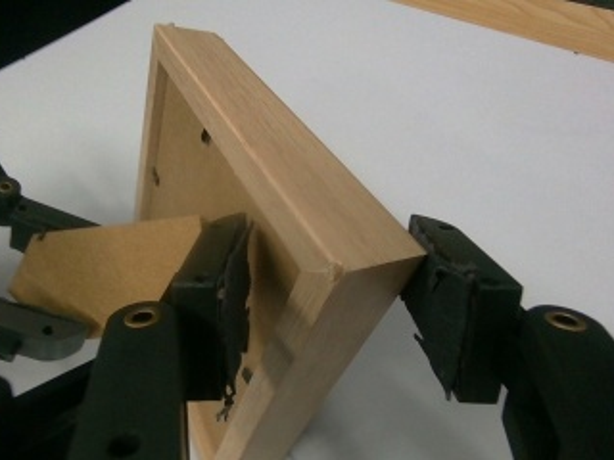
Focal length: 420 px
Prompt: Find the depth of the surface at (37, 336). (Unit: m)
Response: 0.123

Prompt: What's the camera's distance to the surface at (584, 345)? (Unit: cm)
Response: 6.3

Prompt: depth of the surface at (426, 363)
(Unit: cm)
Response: 17.5

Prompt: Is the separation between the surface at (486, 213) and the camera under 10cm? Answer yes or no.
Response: No.

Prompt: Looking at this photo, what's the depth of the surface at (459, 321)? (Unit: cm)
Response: 7.6

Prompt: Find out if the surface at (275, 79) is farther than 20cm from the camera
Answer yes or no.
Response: Yes.

